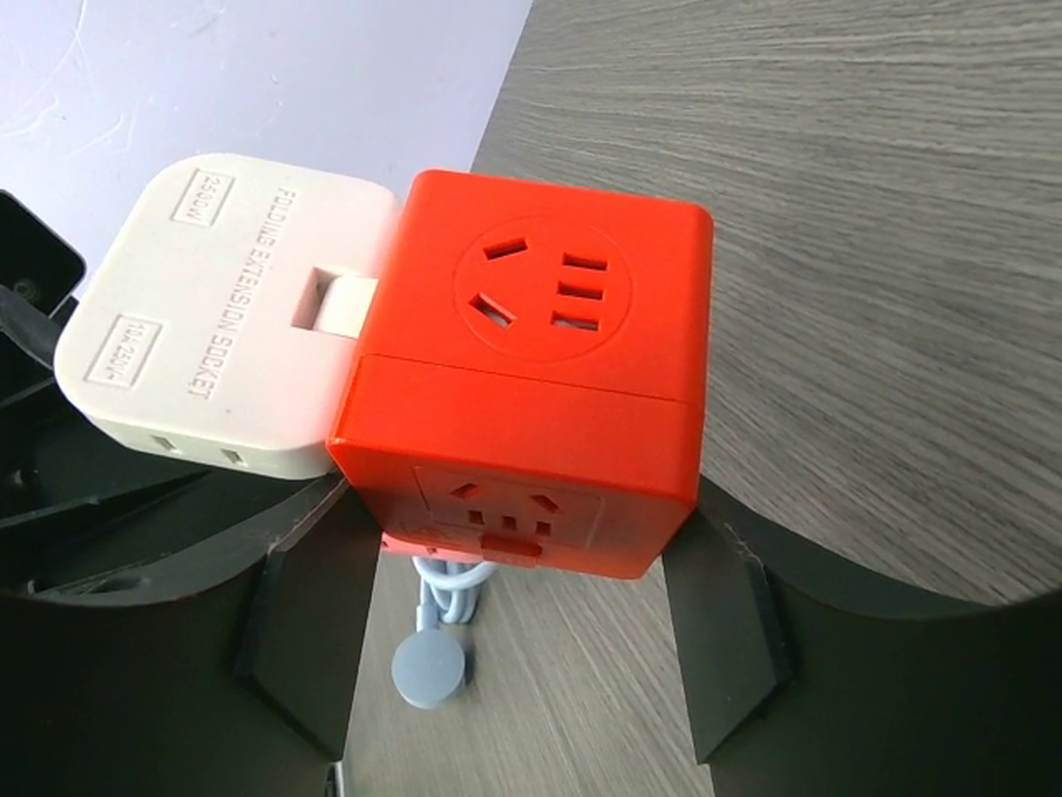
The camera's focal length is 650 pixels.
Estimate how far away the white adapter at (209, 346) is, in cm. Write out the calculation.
True span ≈ 6.3 cm
Endpoints: (180, 457), (260, 160)
Span in pixels = sqrt((260 - 180)^2 + (457 - 160)^2) = 308 px
Depth = focal length * true span / span in pixels = 650 * 6.3 / 308 = 13.3 cm
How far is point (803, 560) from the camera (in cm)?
8.9
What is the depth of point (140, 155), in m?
0.510
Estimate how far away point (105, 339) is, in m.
0.118
